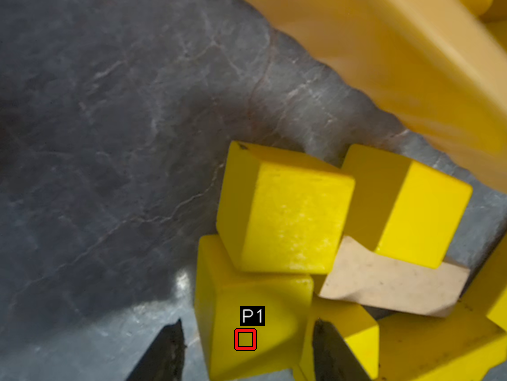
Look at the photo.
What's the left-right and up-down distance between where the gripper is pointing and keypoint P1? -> The move is 1 mm right and 10 mm up.
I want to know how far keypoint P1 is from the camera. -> Depth: 85 mm.
